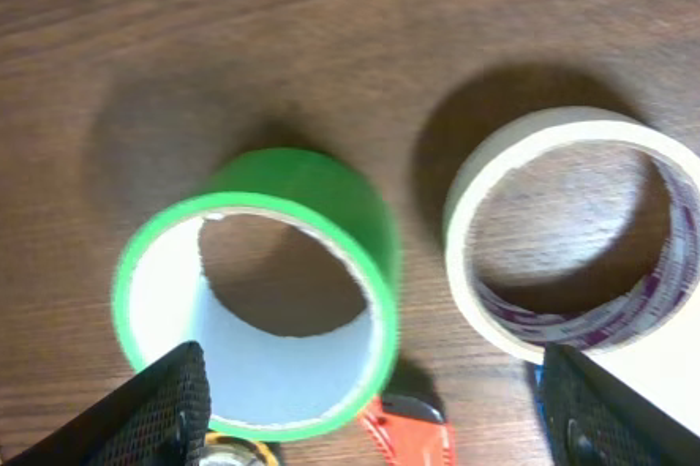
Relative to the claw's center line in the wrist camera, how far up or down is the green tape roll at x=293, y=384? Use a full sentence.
The TCP, moving up or down in the tool frame to center on the green tape roll at x=293, y=384, needs to go 7.6 cm down.
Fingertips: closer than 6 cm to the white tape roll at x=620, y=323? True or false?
false
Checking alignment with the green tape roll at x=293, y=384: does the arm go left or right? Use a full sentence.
To bring the tool in line with the green tape roll at x=293, y=384, nudge it left.
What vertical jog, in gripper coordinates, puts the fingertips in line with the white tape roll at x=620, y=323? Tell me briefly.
The gripper should go 5.5 cm down.
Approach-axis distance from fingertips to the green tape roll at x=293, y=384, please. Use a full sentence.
Depth-wise, along the approach, the green tape roll at x=293, y=384 lies in front of the fingers by 6.8 cm.
